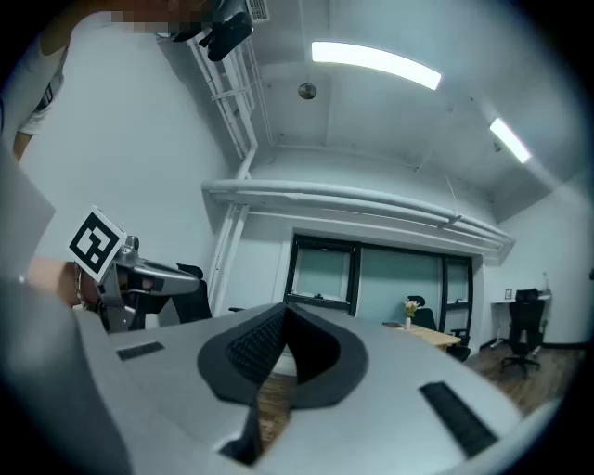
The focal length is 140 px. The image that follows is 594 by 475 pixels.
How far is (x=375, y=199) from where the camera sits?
1223 mm

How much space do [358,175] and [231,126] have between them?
1.75m

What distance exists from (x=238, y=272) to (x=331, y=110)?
2344mm

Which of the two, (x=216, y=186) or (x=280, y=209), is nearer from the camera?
(x=216, y=186)

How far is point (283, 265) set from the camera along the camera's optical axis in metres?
1.59

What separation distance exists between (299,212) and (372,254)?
47.81 inches

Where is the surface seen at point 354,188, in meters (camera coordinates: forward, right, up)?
(1.232, 0.567, 0.452)

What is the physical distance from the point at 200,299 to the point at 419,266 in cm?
296.6

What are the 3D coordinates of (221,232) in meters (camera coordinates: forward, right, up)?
(1.551, -0.862, 0.048)

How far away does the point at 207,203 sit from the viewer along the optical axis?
5.158ft

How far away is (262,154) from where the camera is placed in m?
2.02

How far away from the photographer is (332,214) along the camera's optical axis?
1703 millimetres

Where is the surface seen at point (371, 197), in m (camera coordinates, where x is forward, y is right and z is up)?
(1.211, 0.737, 0.375)

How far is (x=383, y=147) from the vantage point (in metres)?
1.73

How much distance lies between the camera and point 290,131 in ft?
5.96

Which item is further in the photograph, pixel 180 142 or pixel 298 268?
pixel 298 268

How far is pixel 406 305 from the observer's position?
3.774 ft

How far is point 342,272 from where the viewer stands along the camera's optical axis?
184.3 centimetres

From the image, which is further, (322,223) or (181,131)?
(322,223)

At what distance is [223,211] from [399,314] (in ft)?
9.68

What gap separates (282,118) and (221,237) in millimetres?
1811
